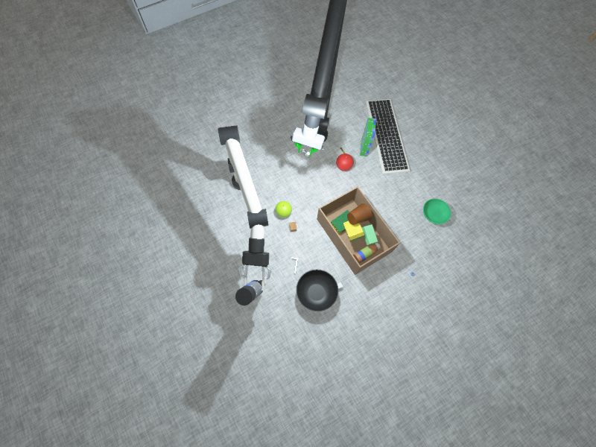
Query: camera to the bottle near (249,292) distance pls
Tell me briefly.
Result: 1.20 meters from the camera.
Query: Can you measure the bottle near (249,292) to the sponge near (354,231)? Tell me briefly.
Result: I get 0.53 meters.
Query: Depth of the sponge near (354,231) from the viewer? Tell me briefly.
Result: Looks like 1.48 meters.
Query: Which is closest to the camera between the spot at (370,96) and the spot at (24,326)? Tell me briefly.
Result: Going with the spot at (24,326).
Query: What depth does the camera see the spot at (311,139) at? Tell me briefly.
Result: That's 1.23 meters.
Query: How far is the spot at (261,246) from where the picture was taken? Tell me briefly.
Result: Depth: 1.29 meters.
